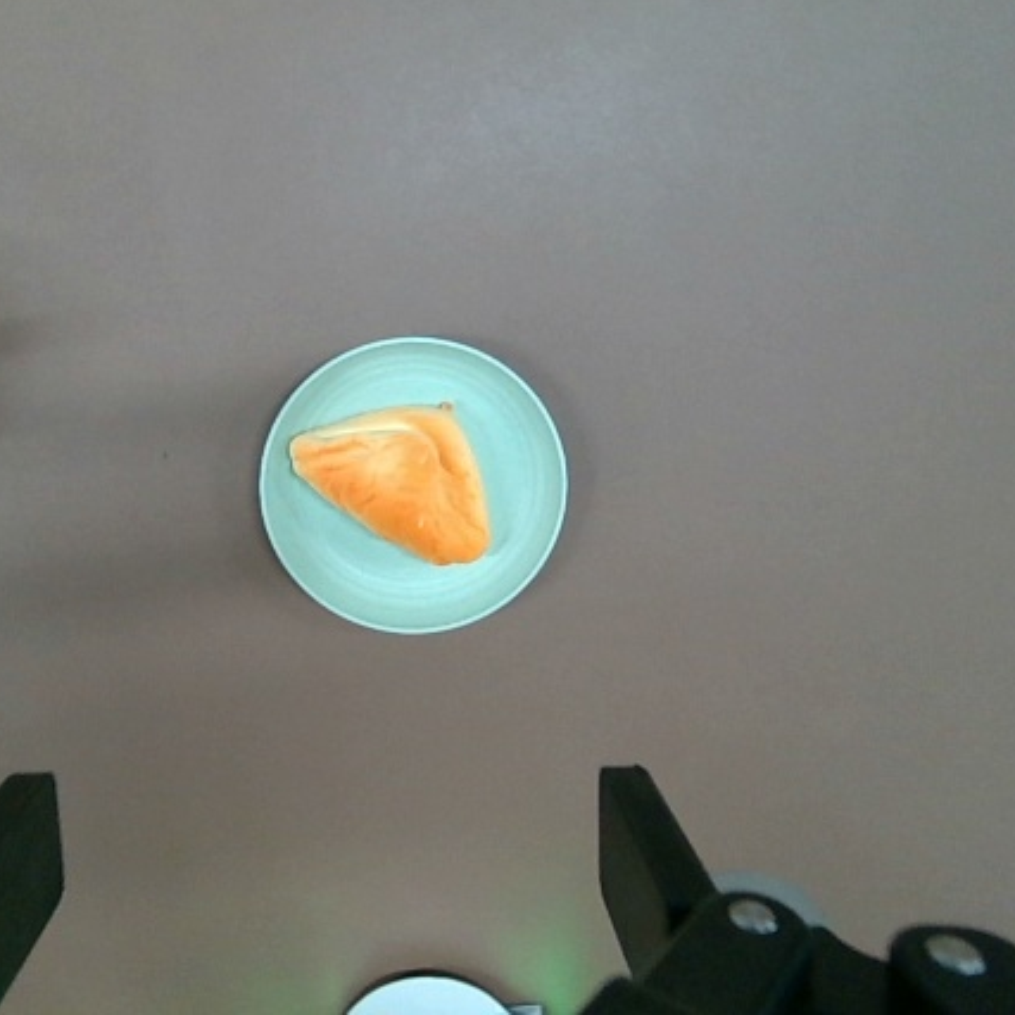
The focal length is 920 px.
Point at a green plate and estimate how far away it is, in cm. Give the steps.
Position in the image: (355, 574)
Endpoints: (260, 486), (566, 486)
Size in pixels = 566 − 260 = 306 px
True size ≈ 20.0 cm
Distance = focal length × true size ÷ size in pixels = 920 × 20.0 ÷ 306 = 60.1 cm
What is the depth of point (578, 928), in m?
0.69
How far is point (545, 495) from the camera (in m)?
0.60
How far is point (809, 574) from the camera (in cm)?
63.2
